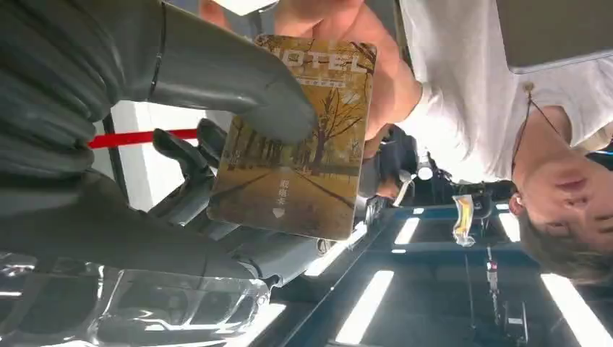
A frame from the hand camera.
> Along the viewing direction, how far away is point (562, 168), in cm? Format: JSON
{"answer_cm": 52.6}
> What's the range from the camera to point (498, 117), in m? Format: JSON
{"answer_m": 0.642}
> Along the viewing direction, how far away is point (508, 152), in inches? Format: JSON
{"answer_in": 25.7}
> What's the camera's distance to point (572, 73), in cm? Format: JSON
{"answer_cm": 62.4}
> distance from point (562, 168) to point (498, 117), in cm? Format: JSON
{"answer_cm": 16.4}
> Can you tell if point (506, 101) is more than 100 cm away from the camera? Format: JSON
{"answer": false}
